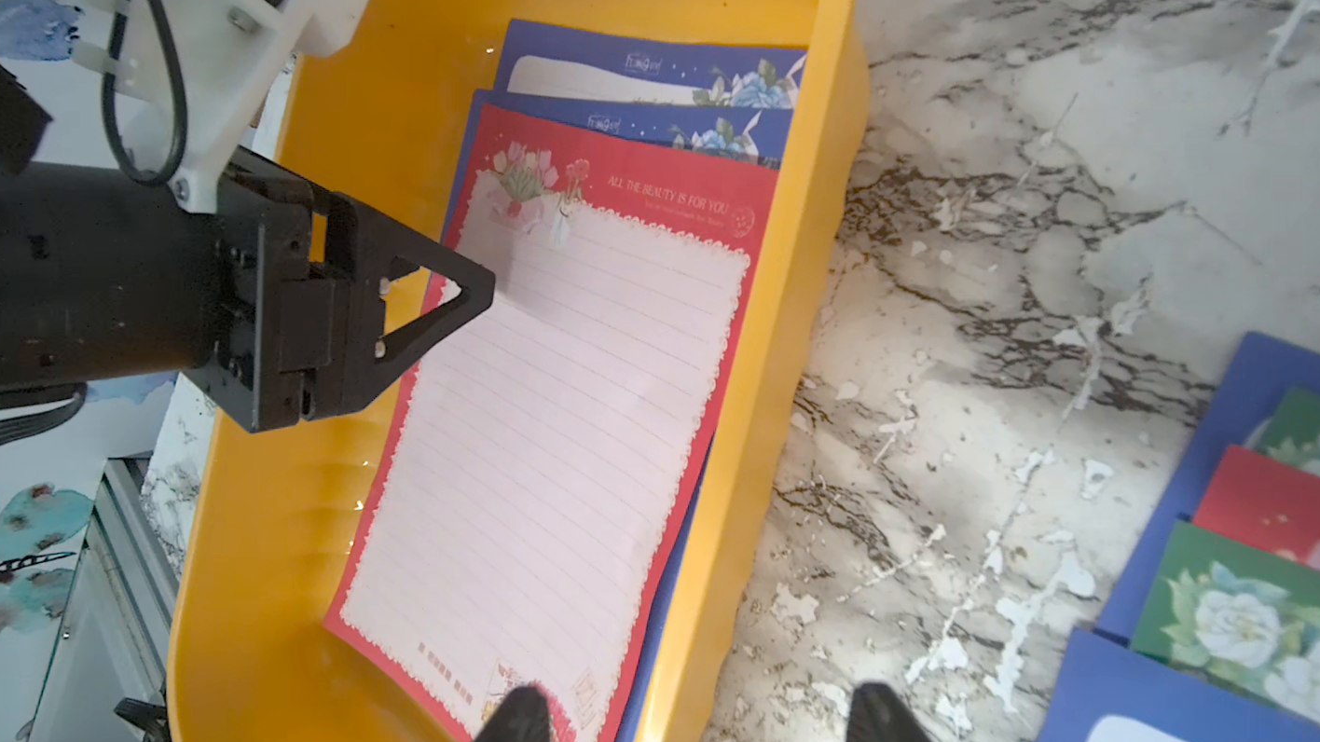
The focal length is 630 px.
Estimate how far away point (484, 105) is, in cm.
28.7
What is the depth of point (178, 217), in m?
0.164
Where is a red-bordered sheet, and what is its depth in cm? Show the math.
Location: (560, 409)
Edge pixels: (454, 734), (638, 142)
Span in pixels = sqrt((638 - 454)**2 + (734 - 142)**2) = 620 px
Actual span ~ 24.5 cm
Distance = focal length * actual span / span in pixels = 630 * 24.5 / 620 = 24.9 cm
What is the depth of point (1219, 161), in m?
0.161
